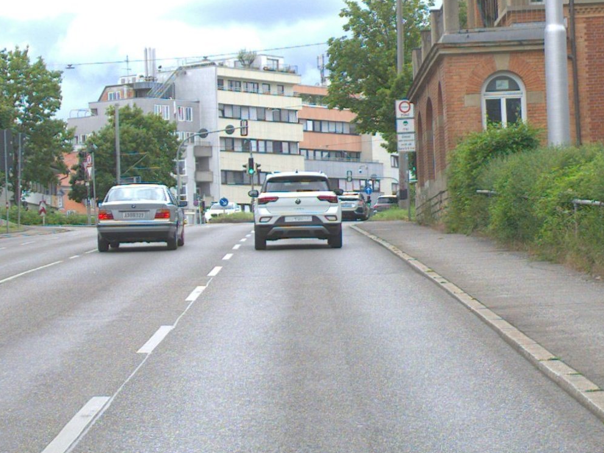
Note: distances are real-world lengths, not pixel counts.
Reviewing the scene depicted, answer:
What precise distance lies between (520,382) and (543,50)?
3624cm

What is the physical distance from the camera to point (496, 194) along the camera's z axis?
1692 inches

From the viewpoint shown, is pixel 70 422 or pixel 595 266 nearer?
pixel 70 422

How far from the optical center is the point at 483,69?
1981 inches

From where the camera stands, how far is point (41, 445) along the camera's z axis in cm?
1165

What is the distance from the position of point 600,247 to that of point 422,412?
1423 cm

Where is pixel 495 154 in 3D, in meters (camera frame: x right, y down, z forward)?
(4.06, -1.50, 43.73)

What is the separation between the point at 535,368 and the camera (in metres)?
15.8

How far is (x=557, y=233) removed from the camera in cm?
3307

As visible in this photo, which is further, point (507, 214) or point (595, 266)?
point (507, 214)

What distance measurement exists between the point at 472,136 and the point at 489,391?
36.2 m

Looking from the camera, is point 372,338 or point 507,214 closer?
point 372,338

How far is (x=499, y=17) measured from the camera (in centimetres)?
5820

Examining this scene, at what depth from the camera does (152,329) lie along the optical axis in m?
20.1

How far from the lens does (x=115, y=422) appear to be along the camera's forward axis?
12.7m

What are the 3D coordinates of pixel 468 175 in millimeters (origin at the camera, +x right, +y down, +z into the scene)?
(3922, -1190, 48975)

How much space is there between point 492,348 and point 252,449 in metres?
6.30

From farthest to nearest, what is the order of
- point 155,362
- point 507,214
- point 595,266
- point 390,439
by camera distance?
point 507,214 → point 595,266 → point 155,362 → point 390,439

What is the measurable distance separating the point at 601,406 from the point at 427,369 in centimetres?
292

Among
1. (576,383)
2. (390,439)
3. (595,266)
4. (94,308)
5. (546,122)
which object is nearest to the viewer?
(390,439)

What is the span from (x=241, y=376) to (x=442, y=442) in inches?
157

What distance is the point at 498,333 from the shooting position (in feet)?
61.5

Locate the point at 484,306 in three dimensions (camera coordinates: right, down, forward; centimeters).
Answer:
(190, 84, 2183)
